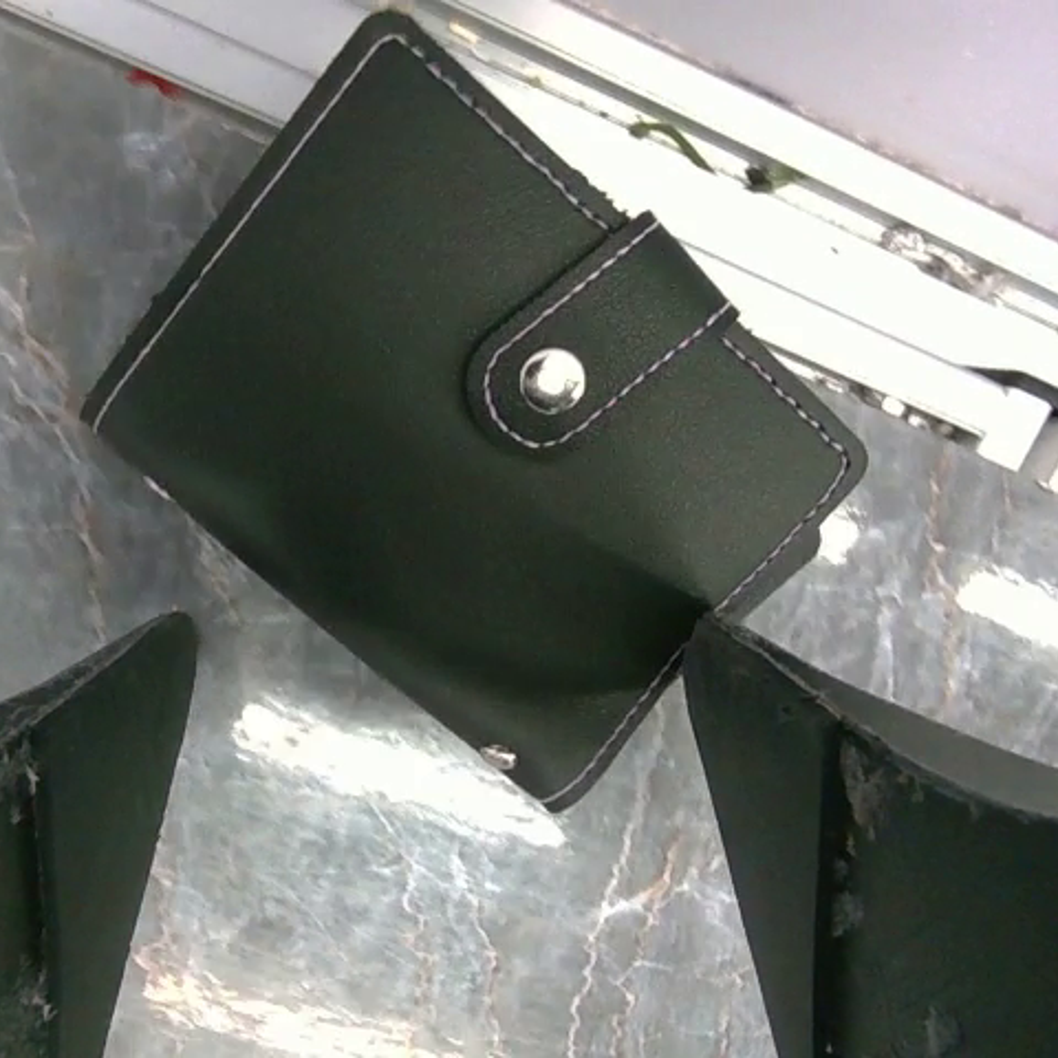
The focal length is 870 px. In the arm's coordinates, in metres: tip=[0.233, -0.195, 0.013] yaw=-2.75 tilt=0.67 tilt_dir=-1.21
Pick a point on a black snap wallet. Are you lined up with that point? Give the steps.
Black snap wallet: pixel (446, 391)
Where the gripper would land if lowered vertically: (433, 634)
Offset right in the image ≈ 0.002 m
Offset up in the image ≈ 0.041 m
Image right, in the arm's axes = (cos(yaw), sin(yaw)) = (cos(-2.75), sin(-2.75)) = (-0.924, -0.382)
Image up, in the arm's axes = (-sin(yaw), cos(yaw)) = (0.382, -0.924)
Move = offset right * image right + offset up * image up = 0.002 * (-0.924, -0.382) + 0.041 * (0.382, -0.924) = (0.014, -0.039) m
Goal = tip + move = (0.233, -0.195) + (0.014, -0.039) = (0.247, -0.234) m
Length of the move = sqrt(0.014^2 + (-0.039)^2) = 0.041 m
Lined up (within 0.02 m)? 0.041 >= 0.02, so no
